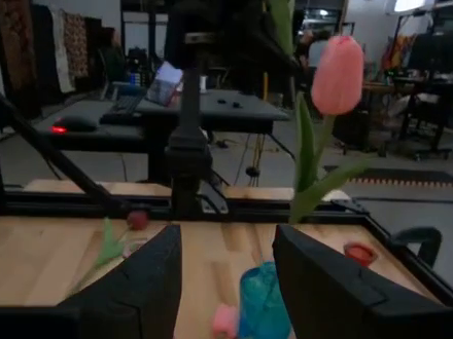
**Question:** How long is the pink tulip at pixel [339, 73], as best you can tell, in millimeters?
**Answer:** 44

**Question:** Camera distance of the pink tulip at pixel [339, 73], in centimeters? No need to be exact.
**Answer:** 19

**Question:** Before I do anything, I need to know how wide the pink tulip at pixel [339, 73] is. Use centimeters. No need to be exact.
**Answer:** 3

